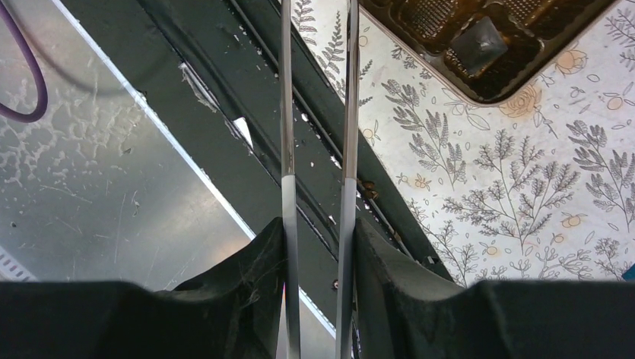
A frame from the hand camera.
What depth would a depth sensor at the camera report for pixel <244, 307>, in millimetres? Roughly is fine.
69 millimetres
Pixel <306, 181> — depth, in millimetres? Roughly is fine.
309 millimetres
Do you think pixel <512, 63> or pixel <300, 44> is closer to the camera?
Pixel <512, 63>
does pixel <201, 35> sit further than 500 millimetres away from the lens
No
